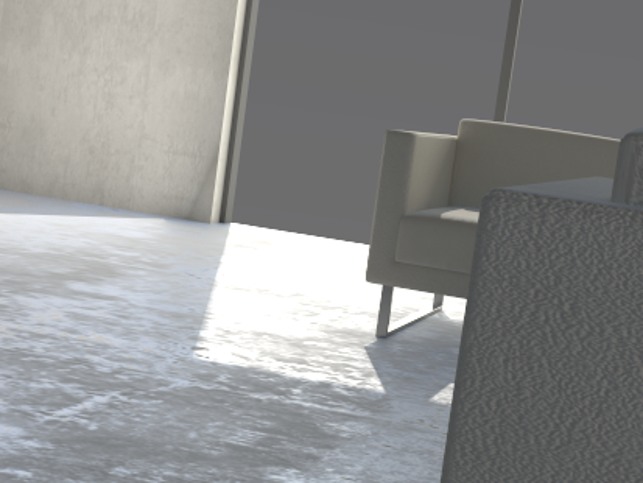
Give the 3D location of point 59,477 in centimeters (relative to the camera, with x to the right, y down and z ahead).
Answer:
(-41, 37, 220)

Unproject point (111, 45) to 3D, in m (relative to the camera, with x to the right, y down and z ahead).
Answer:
(-1.00, -0.93, 6.72)

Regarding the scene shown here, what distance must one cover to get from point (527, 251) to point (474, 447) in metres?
0.15

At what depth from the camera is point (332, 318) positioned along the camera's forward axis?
13.7 ft

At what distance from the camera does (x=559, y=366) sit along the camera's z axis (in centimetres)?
99

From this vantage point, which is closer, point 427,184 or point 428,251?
point 428,251

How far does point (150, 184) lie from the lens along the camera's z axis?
6.70 meters

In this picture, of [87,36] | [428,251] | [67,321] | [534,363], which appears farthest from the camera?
[87,36]

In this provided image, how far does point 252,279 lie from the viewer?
483cm

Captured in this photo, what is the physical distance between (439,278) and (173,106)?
3.04m

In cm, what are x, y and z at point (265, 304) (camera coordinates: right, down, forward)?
(-17, 20, 429)

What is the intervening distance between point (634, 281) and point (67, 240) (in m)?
4.43

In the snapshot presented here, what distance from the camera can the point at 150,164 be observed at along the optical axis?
6.69 m

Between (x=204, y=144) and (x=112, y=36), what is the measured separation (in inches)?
27.1

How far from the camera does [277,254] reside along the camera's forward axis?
5.70 meters

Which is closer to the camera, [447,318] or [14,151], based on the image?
[447,318]

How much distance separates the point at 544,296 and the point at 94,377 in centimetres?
208

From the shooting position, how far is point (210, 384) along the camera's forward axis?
3.04 metres

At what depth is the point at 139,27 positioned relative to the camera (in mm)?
6673

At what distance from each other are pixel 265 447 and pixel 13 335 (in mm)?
987

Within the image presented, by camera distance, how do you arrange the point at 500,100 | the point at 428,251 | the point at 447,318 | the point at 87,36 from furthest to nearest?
the point at 87,36 → the point at 500,100 → the point at 447,318 → the point at 428,251

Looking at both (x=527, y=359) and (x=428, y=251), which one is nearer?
(x=527, y=359)

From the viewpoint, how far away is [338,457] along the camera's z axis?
8.34 ft
